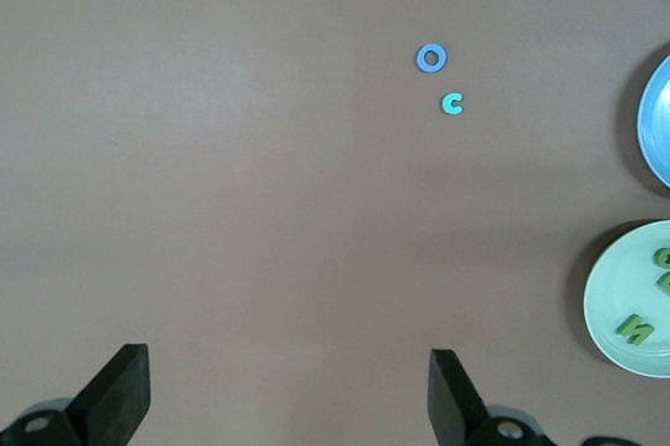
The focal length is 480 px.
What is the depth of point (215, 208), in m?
0.615
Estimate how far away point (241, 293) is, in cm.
63.0
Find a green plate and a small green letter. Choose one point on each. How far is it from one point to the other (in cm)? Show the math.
Green plate: at (623, 290), depth ≈ 58.5 cm
Small green letter: at (631, 328), depth ≈ 58.6 cm
Offset in the image plane ≈ 4.9 cm
Depth offset = 58.6 - 58.5 = 0.1 cm
Straight-line distance = √(offset in the image plane² + depth offset²) = √(4.9² + 0.1²) = 4.9 cm
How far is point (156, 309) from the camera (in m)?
0.643
